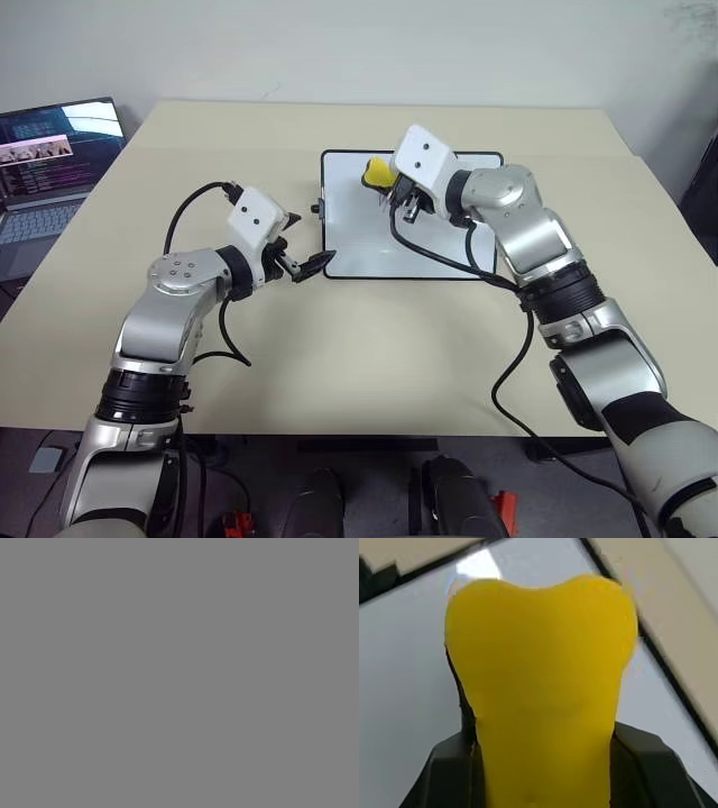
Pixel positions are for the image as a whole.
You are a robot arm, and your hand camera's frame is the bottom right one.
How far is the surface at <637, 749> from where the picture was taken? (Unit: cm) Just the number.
8.1

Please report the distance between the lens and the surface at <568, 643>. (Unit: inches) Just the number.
3.5

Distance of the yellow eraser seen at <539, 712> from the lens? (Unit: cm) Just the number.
8.6

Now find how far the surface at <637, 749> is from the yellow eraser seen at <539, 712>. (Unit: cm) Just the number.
1.7

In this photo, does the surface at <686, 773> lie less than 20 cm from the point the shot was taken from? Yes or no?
yes

